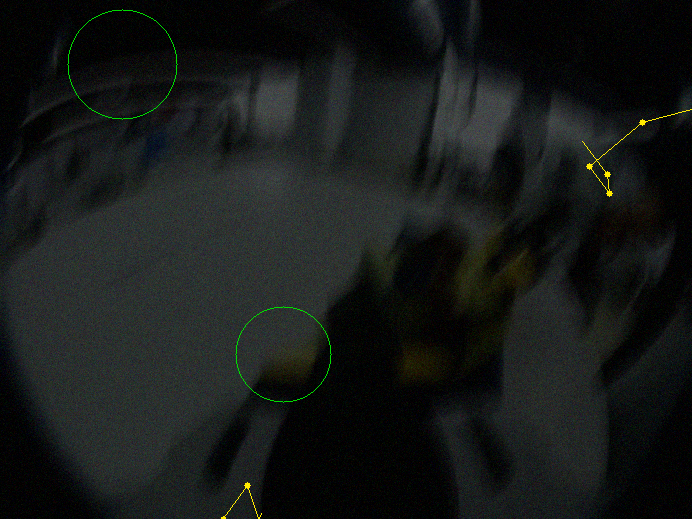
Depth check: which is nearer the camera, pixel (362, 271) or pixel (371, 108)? Pixel (362, 271).
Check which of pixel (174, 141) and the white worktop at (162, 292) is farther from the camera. Pixel (174, 141).
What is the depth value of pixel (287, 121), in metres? Around 4.14 meters.
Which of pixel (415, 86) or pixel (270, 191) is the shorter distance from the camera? Pixel (270, 191).
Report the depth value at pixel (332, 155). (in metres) Around 3.54 meters.
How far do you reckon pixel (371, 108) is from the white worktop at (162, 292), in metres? Around 4.81 meters.
